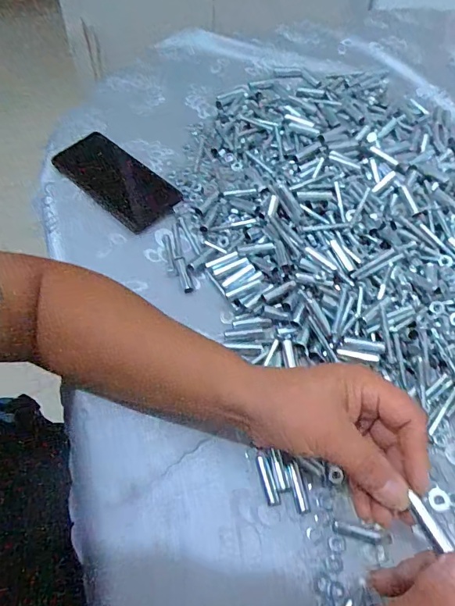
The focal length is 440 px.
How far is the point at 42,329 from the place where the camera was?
357mm

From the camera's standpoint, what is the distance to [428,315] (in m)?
0.419

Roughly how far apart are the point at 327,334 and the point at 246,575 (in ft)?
0.710

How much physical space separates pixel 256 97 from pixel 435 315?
0.392 metres

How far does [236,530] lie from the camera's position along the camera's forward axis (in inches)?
14.54

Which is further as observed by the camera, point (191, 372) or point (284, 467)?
point (284, 467)

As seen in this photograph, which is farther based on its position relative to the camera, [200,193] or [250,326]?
[200,193]

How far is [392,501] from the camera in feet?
0.893

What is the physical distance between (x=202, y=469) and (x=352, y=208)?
31.8 cm

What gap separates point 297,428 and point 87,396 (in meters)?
0.213

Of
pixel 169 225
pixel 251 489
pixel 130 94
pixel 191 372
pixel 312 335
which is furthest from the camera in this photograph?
pixel 130 94

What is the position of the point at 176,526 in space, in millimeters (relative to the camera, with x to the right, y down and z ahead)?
(-44, 191, 374)

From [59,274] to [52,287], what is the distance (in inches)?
0.51

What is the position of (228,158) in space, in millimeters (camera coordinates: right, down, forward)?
(1, -183, 554)

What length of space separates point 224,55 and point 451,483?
2.102 feet

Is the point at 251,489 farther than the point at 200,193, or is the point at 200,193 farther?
the point at 200,193

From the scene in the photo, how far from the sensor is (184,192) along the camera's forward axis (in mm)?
529

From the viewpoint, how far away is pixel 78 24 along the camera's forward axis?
49.77 inches

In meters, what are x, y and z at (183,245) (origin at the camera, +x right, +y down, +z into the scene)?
(-0.050, -0.065, 0.496)

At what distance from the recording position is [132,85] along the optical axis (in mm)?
643

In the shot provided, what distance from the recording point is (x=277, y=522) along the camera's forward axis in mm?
367

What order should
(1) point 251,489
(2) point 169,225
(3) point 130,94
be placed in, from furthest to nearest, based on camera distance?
(3) point 130,94
(2) point 169,225
(1) point 251,489

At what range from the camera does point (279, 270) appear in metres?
0.453
